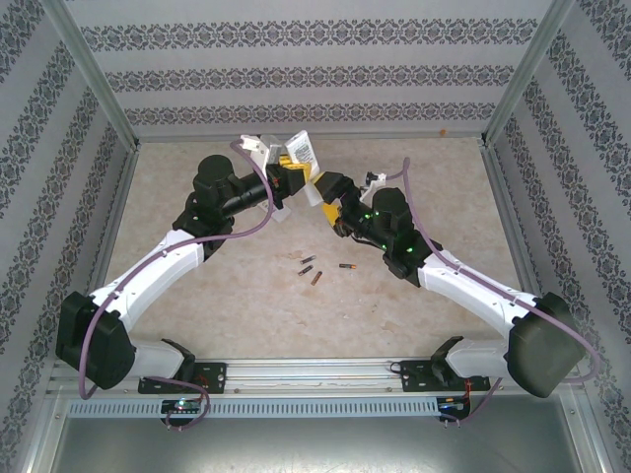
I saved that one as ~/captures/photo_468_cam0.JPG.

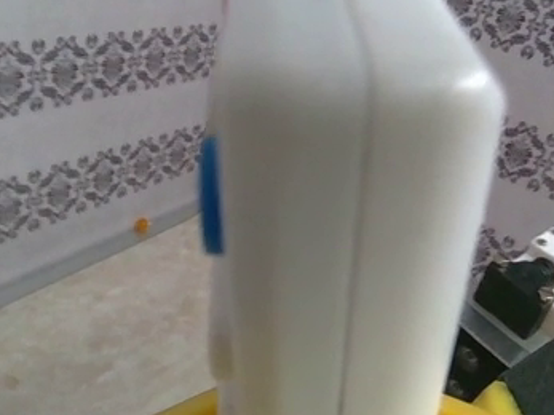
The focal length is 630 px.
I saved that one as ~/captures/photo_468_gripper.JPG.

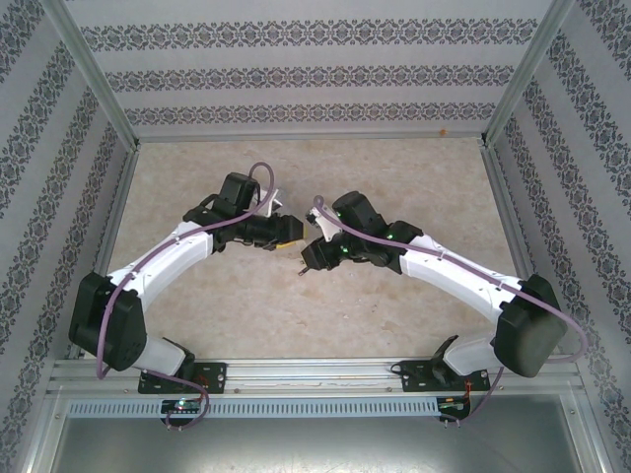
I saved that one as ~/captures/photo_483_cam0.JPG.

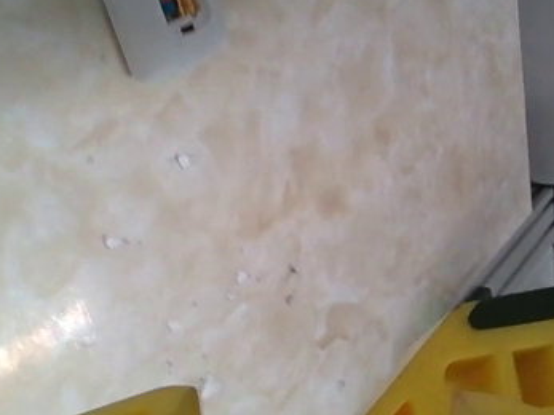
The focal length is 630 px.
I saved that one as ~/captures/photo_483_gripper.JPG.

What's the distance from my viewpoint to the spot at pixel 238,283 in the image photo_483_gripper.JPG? 33.2 cm.
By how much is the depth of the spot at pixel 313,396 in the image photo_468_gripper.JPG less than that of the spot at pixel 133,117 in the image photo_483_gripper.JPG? 22.4 cm.
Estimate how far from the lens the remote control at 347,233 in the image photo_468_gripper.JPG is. 4.3 cm.
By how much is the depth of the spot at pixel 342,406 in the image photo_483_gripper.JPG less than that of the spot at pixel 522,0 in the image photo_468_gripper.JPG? 21.0 cm.
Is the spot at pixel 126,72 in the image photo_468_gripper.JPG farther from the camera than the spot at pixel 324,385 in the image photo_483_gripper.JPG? Yes.
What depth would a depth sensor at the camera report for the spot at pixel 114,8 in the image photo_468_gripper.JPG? 62.6 cm.
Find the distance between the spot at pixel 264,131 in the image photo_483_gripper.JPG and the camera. 33.6 cm.
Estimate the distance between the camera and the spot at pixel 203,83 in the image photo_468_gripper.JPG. 79.1 cm.
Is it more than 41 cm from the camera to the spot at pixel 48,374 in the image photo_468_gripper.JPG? Yes.
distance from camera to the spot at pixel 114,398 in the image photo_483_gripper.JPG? 28.0 cm.
